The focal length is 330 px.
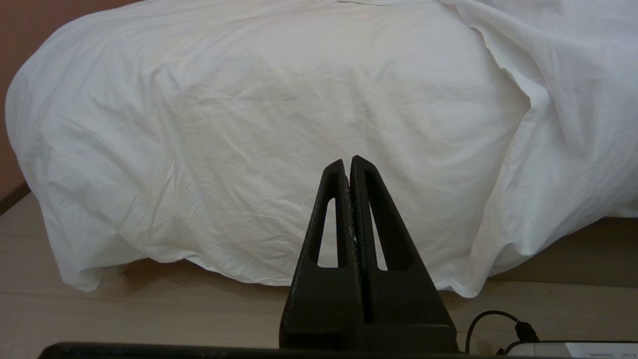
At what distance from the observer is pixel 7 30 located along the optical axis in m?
1.22

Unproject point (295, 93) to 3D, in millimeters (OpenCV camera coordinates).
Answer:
(-40, -136, 494)

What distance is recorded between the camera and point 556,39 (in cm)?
44.8

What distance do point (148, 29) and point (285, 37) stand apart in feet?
0.92

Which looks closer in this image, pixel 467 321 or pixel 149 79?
pixel 149 79

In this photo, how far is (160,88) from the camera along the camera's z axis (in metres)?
0.52

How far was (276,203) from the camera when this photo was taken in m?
0.54

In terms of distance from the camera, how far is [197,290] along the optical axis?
0.86m

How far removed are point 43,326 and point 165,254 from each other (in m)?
0.50

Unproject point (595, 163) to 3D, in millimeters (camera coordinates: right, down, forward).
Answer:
(371, -27, 436)

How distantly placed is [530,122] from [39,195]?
2.847ft

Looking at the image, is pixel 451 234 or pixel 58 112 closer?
pixel 451 234

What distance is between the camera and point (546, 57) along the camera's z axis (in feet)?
1.44

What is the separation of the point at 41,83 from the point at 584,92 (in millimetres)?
868

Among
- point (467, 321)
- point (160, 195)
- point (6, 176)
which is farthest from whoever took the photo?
point (6, 176)

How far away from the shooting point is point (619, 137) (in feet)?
1.39

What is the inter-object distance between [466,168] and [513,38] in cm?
19.6

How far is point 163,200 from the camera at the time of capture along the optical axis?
55.7cm

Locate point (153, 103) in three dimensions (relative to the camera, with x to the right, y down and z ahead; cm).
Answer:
(-27.1, -12.8, 51.9)

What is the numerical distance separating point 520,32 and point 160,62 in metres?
0.55

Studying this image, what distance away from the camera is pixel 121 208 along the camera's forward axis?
56.8cm

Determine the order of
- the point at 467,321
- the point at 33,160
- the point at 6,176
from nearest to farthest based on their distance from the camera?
the point at 33,160 < the point at 467,321 < the point at 6,176

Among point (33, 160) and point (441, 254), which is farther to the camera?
point (33, 160)
